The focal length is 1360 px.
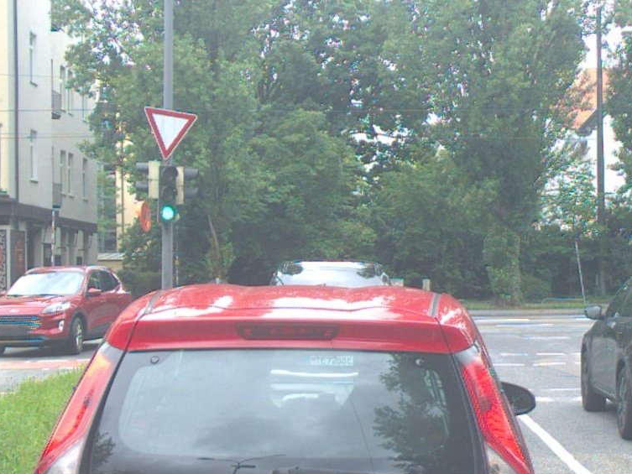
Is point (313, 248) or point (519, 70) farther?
point (313, 248)

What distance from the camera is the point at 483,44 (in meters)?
52.8

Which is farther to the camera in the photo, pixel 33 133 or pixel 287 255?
pixel 33 133

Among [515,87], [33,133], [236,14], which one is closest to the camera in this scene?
[515,87]

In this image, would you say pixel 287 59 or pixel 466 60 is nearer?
pixel 466 60

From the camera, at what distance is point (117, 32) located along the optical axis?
56480mm

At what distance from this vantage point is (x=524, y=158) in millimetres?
52672

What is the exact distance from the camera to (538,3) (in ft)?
158

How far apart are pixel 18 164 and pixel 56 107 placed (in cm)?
1184

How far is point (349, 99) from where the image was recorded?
253 ft

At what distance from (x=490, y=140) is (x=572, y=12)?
5.43 meters

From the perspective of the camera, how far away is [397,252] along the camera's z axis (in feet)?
203

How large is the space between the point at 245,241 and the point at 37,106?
507 inches

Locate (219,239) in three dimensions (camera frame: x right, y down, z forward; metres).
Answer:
(-3.77, 0.11, 53.30)

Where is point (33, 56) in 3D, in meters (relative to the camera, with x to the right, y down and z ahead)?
(-13.24, -8.07, 64.61)

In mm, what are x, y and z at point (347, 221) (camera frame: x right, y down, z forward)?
(1478, -718, 63263)

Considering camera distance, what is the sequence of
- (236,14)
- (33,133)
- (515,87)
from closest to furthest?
(515,87) → (236,14) → (33,133)

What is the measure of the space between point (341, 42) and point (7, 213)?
25980mm

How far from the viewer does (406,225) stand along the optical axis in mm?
59723

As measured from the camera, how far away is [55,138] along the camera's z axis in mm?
71951

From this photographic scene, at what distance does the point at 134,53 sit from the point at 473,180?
45.4 ft

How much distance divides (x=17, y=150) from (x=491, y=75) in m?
21.8

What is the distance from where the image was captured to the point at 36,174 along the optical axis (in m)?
64.5
